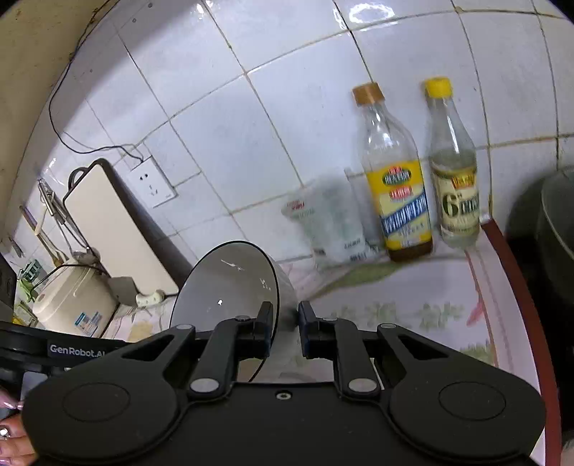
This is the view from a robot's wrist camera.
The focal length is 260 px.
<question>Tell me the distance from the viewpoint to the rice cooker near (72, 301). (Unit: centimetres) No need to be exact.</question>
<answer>56 cm</answer>
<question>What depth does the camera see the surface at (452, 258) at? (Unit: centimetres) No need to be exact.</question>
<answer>34 cm</answer>
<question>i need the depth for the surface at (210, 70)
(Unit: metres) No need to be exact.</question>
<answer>0.31 m</answer>
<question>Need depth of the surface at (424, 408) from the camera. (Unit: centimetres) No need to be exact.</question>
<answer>4 cm</answer>
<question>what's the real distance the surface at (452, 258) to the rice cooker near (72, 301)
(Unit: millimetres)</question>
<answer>879 mm</answer>
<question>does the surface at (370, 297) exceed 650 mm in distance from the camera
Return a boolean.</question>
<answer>false</answer>
